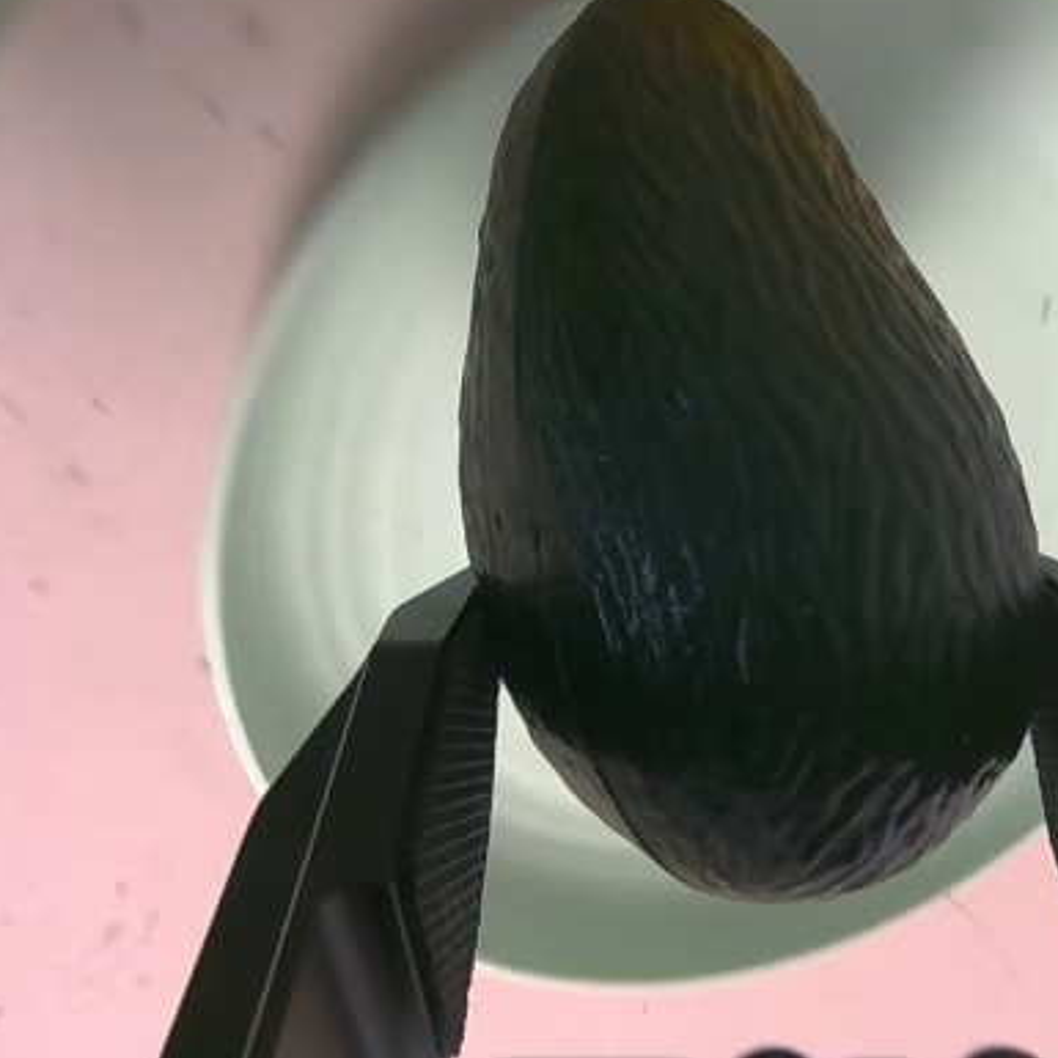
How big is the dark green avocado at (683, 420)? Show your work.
Real size ≈ 8.5 cm
Endpoints: (515, 107), (919, 857)
Size in the image = sqrt((919 - 515)^2 + (857 - 107)^2) = 852 px
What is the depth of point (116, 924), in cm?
20.8
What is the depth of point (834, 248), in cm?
9.8
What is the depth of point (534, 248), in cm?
9.8
